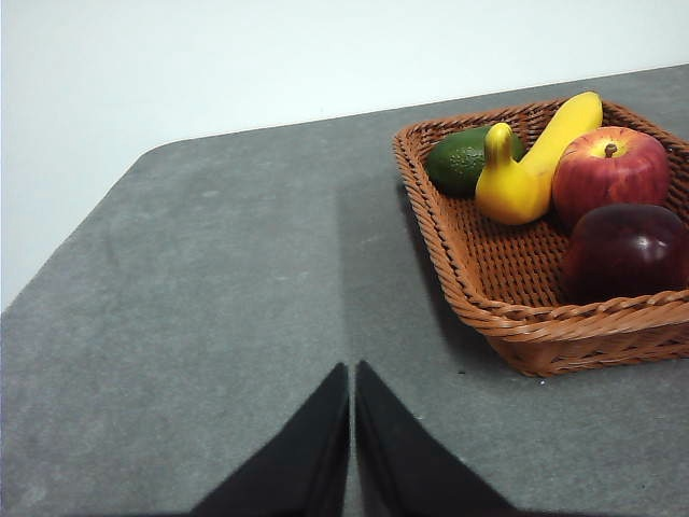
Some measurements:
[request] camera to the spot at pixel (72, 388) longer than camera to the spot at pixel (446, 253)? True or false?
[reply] True
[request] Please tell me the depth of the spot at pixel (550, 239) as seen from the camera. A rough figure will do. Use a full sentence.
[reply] The distance between the lens and the spot at pixel (550, 239) is 14 inches.
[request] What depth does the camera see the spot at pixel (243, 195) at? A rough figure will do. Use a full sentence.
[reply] Looking through the camera, the spot at pixel (243, 195) is about 21 inches away.
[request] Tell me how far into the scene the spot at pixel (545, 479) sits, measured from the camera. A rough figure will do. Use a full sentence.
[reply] The depth of the spot at pixel (545, 479) is 9 inches.
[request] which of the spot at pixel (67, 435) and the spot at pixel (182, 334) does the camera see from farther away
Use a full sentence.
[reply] Out of the spot at pixel (67, 435) and the spot at pixel (182, 334), the one further from the camera is the spot at pixel (182, 334).
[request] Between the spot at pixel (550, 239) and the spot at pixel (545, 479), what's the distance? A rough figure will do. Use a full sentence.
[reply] distance from the spot at pixel (550, 239) to the spot at pixel (545, 479) is roughly 7 inches
